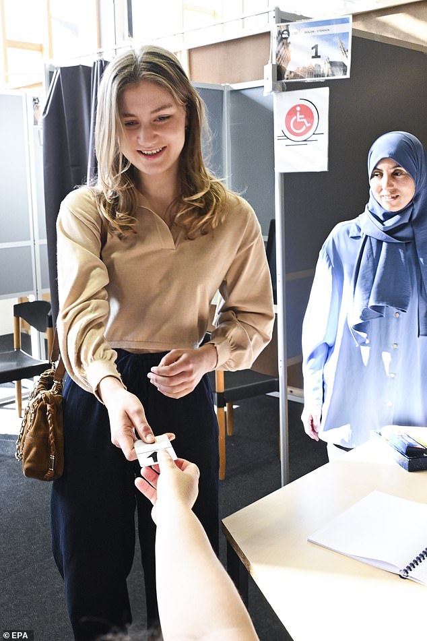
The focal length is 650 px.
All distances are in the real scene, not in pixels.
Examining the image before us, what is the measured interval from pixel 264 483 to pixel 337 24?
220cm

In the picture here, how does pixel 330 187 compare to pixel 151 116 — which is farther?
pixel 330 187

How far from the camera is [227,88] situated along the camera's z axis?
387 centimetres

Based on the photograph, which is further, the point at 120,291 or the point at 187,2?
the point at 187,2

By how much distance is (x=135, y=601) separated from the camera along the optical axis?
2375 millimetres

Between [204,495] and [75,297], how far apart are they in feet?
1.76

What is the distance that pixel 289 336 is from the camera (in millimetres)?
2428

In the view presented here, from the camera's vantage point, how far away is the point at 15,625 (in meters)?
2.23

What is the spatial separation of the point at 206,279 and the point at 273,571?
0.63 meters

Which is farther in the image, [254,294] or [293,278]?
[293,278]

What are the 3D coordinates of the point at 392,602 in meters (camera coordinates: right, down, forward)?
(0.31, 0.48, 1.12)

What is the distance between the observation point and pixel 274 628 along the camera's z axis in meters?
2.20

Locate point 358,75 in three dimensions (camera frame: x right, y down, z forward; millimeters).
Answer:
(499, -841, 2248)

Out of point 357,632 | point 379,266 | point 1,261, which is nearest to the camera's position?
point 357,632

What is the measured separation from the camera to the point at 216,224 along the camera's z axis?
148cm

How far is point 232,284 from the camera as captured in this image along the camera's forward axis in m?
1.60

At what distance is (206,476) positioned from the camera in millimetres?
1491

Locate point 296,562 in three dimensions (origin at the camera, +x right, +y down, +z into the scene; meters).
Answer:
(0.16, 0.46, 1.25)

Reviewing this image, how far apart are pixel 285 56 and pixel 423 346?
98 centimetres

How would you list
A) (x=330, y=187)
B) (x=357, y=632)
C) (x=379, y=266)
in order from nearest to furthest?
(x=357, y=632)
(x=379, y=266)
(x=330, y=187)

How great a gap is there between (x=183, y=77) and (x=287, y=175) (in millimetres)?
1113

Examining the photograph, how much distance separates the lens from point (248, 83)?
3.74 meters

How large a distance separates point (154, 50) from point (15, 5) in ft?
20.6
